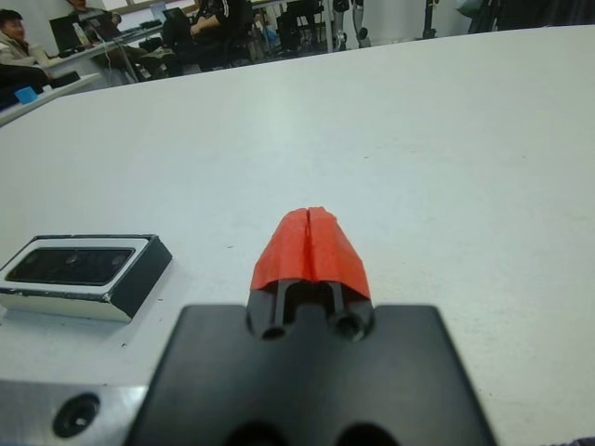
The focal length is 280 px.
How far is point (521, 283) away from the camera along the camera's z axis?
4.96 inches

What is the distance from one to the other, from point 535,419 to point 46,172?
0.483 meters

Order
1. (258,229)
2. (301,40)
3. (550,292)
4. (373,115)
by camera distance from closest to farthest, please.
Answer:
1. (550,292)
2. (258,229)
3. (373,115)
4. (301,40)

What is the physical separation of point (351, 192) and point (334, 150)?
71 mm

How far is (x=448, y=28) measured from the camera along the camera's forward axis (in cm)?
233.0

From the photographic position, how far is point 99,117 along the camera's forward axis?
47.3 centimetres

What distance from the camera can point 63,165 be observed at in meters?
0.336

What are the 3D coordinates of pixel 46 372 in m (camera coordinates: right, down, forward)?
(-0.129, 0.065, 0.134)

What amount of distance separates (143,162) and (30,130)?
42.0cm

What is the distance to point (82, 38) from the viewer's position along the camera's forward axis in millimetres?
1800

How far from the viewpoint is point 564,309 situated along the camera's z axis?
11.4cm

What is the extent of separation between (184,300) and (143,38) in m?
2.915

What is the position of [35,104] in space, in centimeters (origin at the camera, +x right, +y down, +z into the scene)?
(-73.7, -37.0, 73.0)

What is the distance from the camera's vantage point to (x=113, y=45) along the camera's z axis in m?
1.943

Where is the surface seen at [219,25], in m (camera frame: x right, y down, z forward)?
(-0.635, -1.575, 2.013)

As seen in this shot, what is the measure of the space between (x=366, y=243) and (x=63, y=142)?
19.41 inches

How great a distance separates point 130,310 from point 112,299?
0.013 meters

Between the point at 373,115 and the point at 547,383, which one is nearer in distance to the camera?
the point at 547,383

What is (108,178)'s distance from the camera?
0.287 metres

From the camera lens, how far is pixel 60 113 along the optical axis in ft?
1.849

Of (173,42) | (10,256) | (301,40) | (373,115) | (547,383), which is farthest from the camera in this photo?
(301,40)

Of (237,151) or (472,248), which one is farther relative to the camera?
(237,151)

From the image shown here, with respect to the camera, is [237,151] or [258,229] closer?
[258,229]
